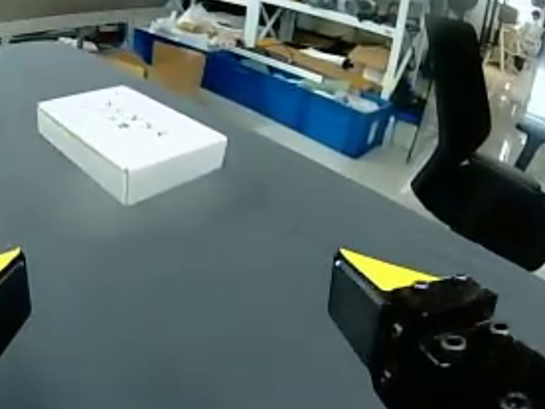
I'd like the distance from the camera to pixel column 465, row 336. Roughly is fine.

0.08 meters

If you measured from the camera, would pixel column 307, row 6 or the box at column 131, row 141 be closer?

The box at column 131, row 141

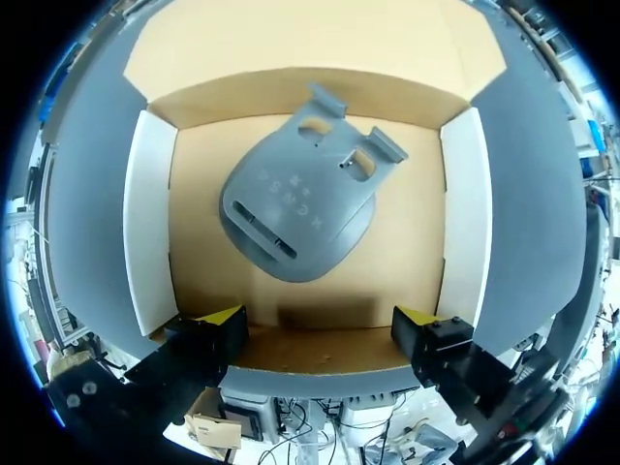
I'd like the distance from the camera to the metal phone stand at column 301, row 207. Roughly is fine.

0.11 meters

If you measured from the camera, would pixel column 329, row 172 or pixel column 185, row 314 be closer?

Pixel column 329, row 172

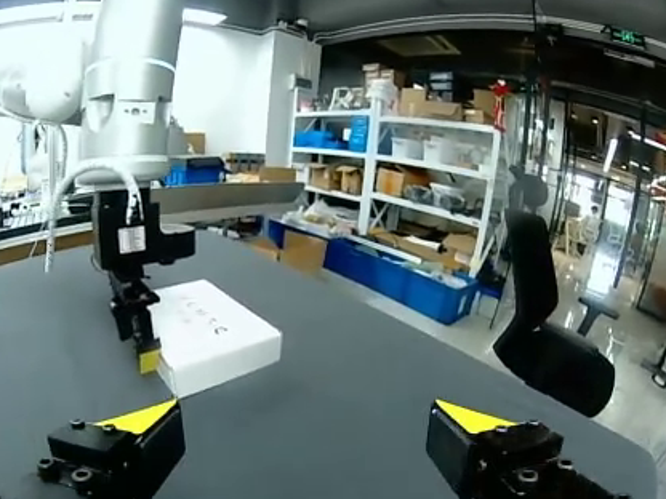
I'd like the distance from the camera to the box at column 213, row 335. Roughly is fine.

0.36 meters

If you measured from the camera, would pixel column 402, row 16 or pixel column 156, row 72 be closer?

Pixel column 156, row 72

